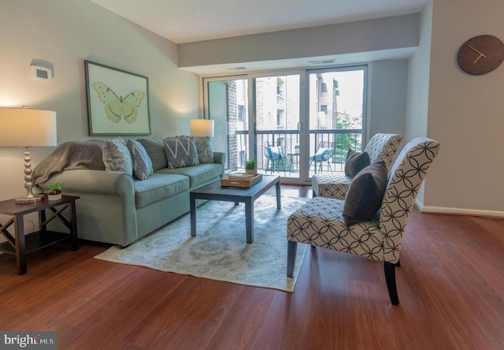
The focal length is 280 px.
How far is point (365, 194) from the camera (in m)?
1.67
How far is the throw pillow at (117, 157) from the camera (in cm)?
268.4
